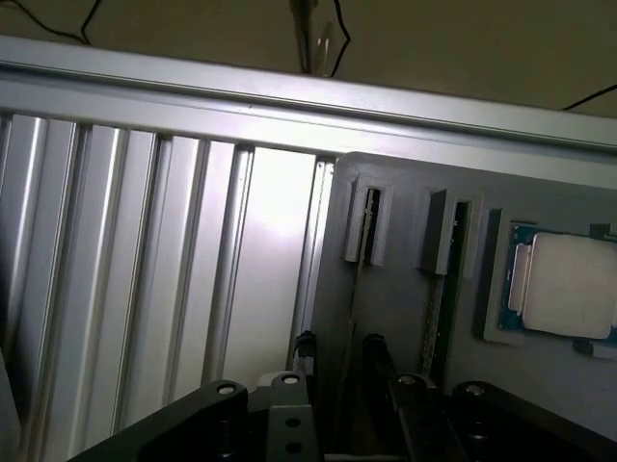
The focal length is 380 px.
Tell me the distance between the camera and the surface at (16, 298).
17.8 centimeters or so.
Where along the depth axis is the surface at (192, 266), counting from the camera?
The depth is 18.0 centimeters.
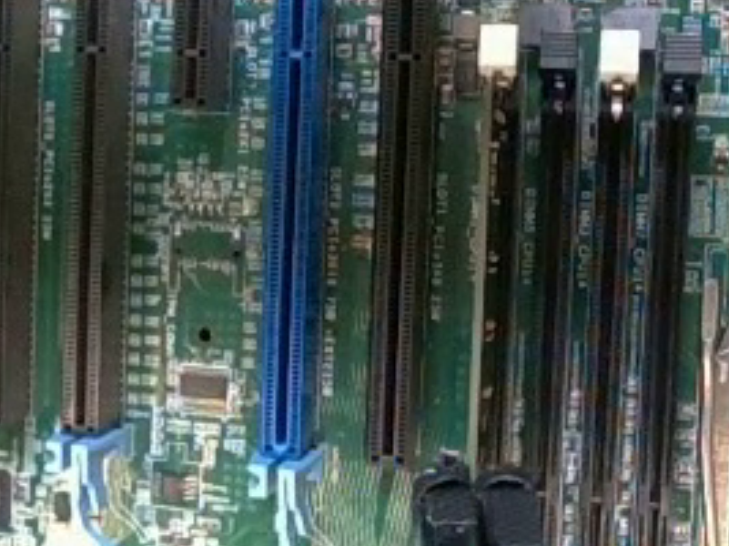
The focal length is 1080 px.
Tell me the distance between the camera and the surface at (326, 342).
21.1 centimeters or so.
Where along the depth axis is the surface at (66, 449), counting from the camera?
The depth is 20.8 centimeters.
